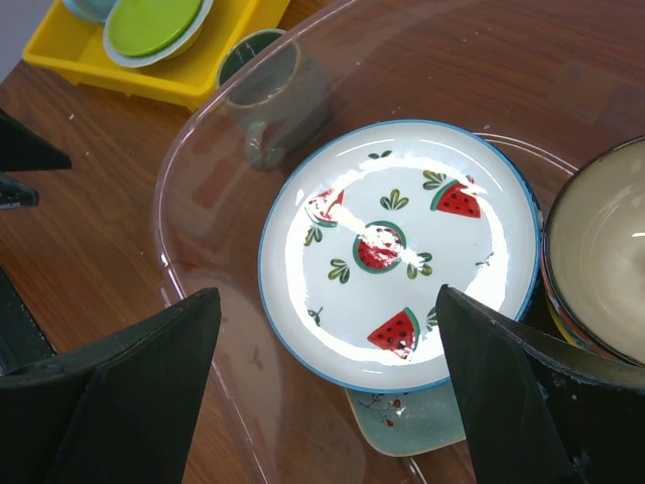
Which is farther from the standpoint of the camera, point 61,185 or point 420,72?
point 61,185

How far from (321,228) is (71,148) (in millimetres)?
458

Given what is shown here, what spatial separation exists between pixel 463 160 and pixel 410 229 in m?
0.063

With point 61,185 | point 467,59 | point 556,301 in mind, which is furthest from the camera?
point 61,185

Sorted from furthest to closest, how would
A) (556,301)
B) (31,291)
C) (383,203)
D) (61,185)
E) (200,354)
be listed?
(61,185), (31,291), (383,203), (556,301), (200,354)

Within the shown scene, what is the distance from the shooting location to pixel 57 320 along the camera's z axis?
477 mm

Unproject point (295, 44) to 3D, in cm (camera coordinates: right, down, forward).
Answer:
(-2.4, -14.1, 27.3)

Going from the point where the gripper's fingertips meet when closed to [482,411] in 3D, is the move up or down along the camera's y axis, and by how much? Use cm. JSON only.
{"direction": "down", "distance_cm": 2.6}

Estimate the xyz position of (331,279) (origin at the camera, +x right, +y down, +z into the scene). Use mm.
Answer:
(0, 24, 305)

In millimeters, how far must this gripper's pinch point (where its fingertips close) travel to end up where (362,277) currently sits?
149

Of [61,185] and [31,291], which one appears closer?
[31,291]

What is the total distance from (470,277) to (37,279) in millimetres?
533

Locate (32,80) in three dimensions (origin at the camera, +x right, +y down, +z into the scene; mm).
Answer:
(-495, -279, 651)

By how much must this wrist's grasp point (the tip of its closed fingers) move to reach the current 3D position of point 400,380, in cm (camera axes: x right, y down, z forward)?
(4.6, 6.7, 10.4)

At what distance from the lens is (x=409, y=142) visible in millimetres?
312

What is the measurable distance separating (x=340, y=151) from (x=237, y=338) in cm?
20.2

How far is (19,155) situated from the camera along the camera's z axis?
0.370m

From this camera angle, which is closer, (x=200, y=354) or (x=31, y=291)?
(x=200, y=354)

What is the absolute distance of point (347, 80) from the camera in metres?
0.445

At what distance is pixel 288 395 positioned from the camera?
360 millimetres

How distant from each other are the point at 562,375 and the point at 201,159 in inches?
10.59

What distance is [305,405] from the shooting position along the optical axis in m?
0.352

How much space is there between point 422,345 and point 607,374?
0.660 ft

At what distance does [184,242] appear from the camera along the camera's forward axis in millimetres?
264

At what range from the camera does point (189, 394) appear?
118mm

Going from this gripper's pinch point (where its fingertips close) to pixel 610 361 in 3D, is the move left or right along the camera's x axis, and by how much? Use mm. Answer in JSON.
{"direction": "right", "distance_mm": 57}

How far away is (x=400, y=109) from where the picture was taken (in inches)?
16.22
